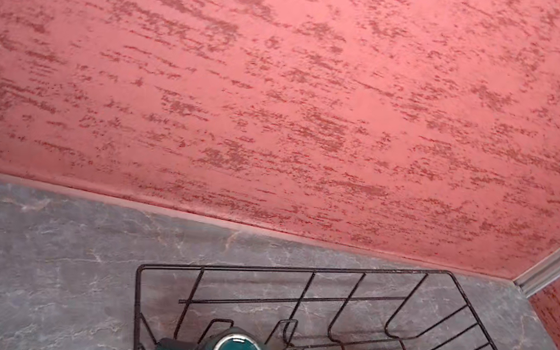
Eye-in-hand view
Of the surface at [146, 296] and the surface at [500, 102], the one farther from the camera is the surface at [500, 102].
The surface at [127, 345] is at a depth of 0.387 m.
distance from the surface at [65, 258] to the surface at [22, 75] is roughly 0.211 m
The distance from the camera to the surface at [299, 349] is 0.471 m.
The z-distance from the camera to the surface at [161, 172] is 0.525 m.
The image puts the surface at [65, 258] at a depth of 0.426 m.
